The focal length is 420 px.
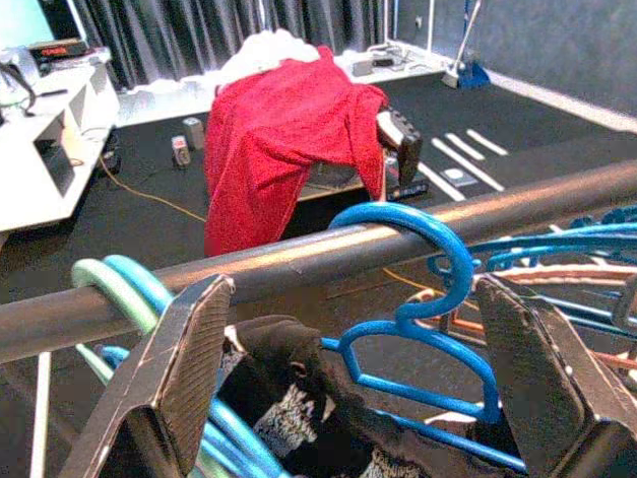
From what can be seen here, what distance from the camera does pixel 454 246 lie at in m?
0.140

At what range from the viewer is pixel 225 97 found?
1.391 m

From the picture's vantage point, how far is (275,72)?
4.533 ft

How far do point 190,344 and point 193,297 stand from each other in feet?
0.046

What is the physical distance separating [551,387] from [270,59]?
1508 mm

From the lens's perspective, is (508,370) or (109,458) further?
(508,370)

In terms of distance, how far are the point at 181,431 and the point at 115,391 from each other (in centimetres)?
1.3

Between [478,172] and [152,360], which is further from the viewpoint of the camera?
[478,172]

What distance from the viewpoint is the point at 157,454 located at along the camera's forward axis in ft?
0.228

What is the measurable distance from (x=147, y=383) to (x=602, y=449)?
7.3cm

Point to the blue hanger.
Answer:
(461,275)

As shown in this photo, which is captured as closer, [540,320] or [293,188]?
[540,320]

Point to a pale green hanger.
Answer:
(101, 284)

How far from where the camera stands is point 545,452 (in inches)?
3.09

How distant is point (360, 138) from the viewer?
108.3 centimetres

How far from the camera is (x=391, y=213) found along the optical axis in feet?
0.474

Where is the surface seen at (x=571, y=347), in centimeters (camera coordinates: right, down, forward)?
(4.5, 1.9, 7.3)

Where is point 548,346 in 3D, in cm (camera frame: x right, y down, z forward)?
(4.1, 1.9, 7.4)

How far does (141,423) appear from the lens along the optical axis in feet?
0.214
